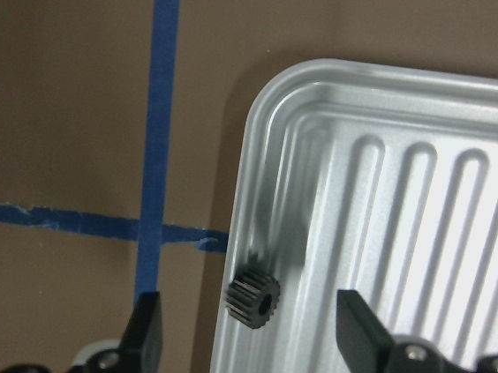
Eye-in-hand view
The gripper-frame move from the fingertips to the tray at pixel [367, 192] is 4.9 cm to the right, 4.4 cm up and 1.1 cm forward.
